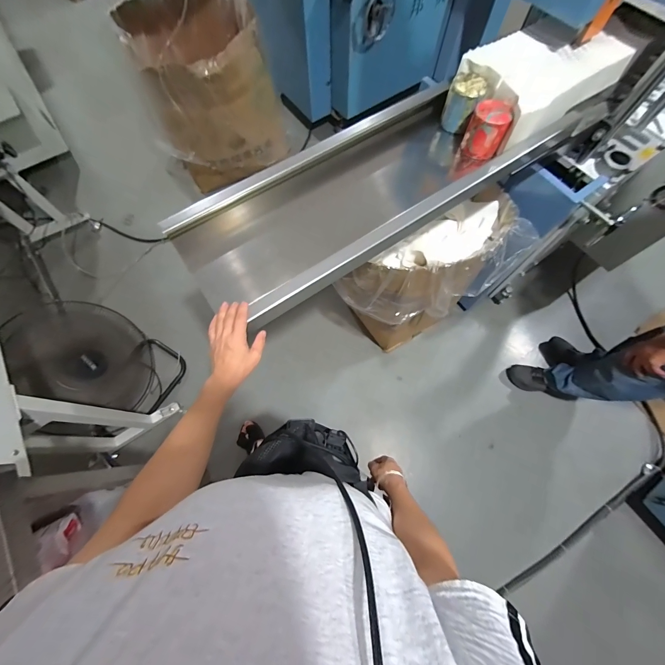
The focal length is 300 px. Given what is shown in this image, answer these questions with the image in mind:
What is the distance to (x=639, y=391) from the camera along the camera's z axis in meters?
0.992

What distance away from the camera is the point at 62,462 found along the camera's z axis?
1.029 m

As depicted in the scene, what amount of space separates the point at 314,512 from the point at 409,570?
0.298ft

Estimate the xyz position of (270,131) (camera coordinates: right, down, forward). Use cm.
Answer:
(-33.8, -110.3, 162.6)

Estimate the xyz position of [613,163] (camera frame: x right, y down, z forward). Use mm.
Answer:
(828, -499, 873)

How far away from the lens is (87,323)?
1492mm

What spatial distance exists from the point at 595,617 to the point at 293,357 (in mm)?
1515

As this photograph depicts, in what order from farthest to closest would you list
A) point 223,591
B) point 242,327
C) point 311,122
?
point 311,122, point 242,327, point 223,591

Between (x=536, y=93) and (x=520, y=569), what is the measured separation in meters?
1.497

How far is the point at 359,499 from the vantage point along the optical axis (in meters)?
0.291

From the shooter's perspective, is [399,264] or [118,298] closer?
[399,264]

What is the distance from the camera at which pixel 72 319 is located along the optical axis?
1458 mm

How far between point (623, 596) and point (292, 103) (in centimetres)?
290.3

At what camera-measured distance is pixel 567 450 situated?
1.246 m

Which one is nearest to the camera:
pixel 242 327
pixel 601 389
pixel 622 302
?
pixel 242 327

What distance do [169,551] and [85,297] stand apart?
1.978 meters

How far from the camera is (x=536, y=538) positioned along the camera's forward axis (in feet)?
3.790

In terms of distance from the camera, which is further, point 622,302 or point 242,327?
point 622,302

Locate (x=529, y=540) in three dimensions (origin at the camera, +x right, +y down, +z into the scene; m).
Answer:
(0.756, 0.799, 1.135)

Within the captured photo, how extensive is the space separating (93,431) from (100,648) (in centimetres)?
133.0

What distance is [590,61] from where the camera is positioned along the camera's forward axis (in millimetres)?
688

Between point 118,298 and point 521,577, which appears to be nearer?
point 521,577

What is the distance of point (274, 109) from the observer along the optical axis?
1.552 meters
